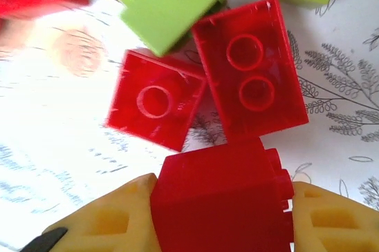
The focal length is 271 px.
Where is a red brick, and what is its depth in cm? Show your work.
Location: (222, 199)
Opposite edges: (151, 199), (290, 199)
Span in the image = 290 - 151 = 139 px
Physical span ≈ 4.0 cm
Depth = focal length × physical span / span in the image = 271 × 4.0 / 139 = 7.8 cm
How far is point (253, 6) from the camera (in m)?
0.09
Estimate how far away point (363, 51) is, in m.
0.12
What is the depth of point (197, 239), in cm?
7.4
